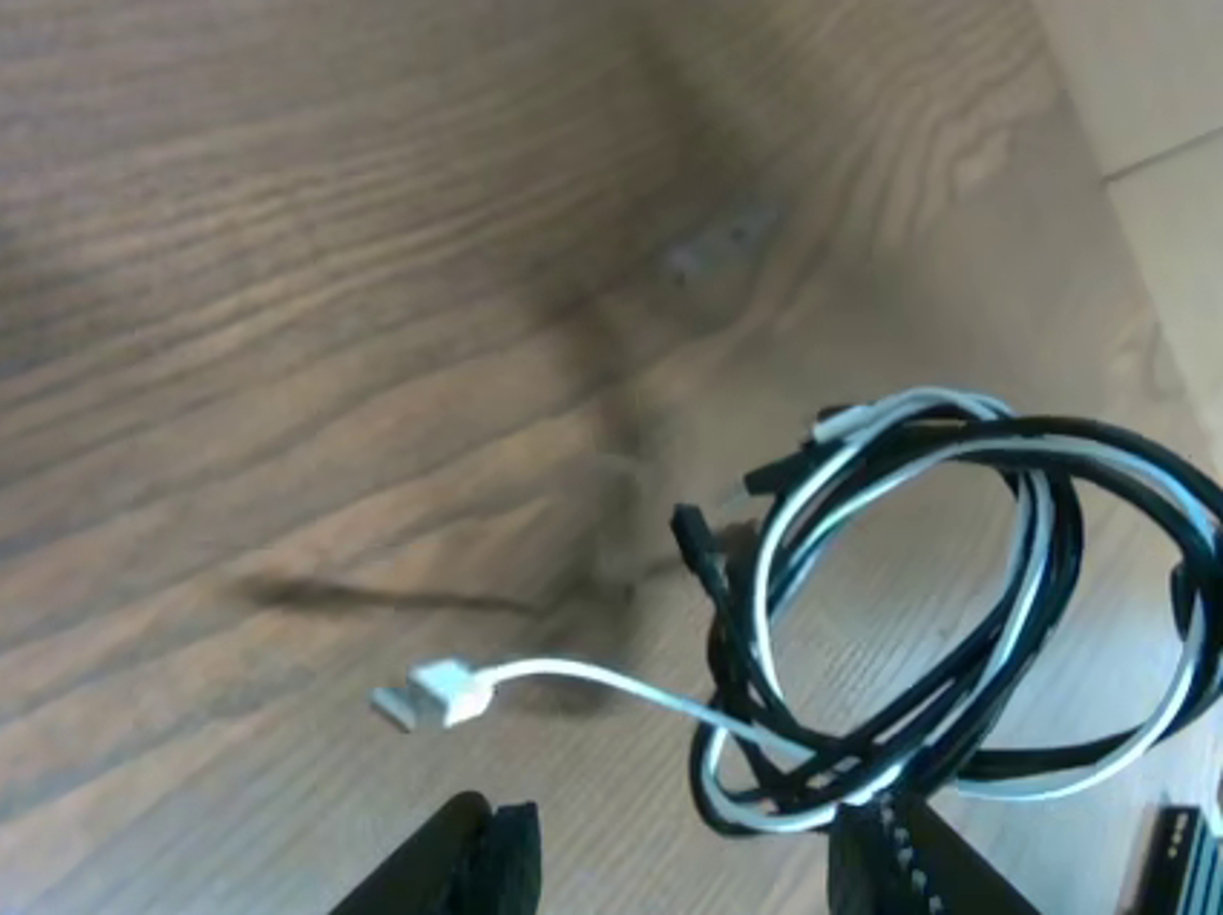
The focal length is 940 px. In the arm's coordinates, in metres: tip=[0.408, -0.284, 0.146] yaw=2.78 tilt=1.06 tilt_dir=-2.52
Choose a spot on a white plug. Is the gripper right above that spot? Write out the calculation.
White plug: at (447, 706)
Spot straight below the gripper: (179, 846)
Gap right in the image ≈ 0.055 m
Gap up in the image ≈ 0.036 m
Image right, in the arm's axes = (cos(yaw), sin(yaw)) = (cos(2.78), sin(2.78)) = (-0.935, 0.354)
Image up, in the arm's axes = (-sin(yaw), cos(yaw)) = (-0.354, -0.935)
Move = gap right × image right + gap up × image up = 0.055 × (-0.935, 0.354) + 0.036 × (-0.354, -0.935) = (-0.064, -0.014) m
New position = tip + move = (0.408, -0.284) + (-0.064, -0.014) = (0.344, -0.298) m
Length of the move = √((-0.064)² + (-0.014)²) = 0.066 m
Lined up (within 0.02 m)? 0.066 ≥ 0.02, so no
